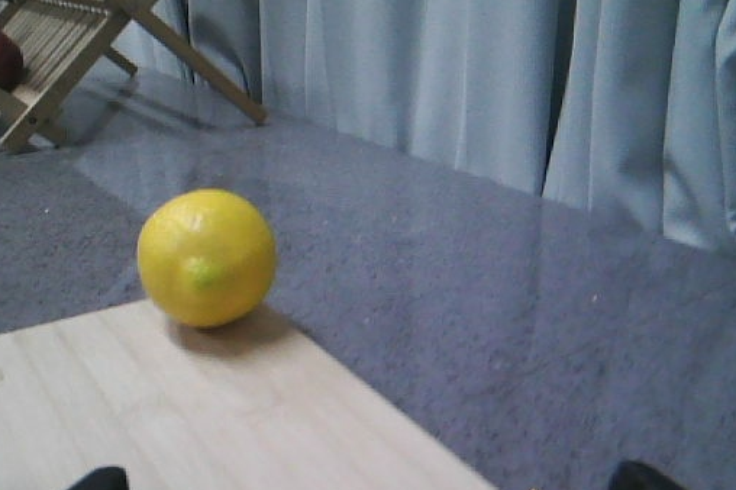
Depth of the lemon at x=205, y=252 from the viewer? 12.2 in
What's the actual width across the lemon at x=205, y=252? 2.4 in
